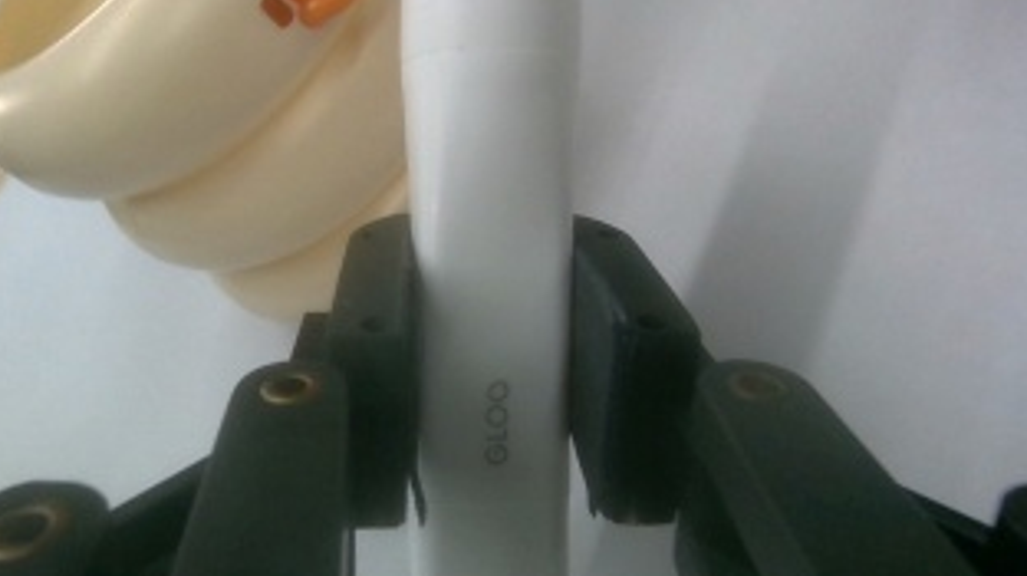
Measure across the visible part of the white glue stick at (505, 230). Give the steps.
Physical span ≈ 2.0 cm
Edge pixels: (413, 230), (571, 230)
Span in the image = 571 − 413 = 158 px
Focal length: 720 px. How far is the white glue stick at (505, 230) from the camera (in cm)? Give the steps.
Distance = focal length × physical span ÷ span in the image = 720 × 2.0 ÷ 158 = 9.1 cm
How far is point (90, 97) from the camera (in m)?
0.120
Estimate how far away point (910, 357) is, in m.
0.118
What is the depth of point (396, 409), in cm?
7.8
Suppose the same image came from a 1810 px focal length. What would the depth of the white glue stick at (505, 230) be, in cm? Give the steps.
Distance = focal length × physical span ÷ span in the image = 1810 × 2.0 ÷ 158 = 22.9 cm
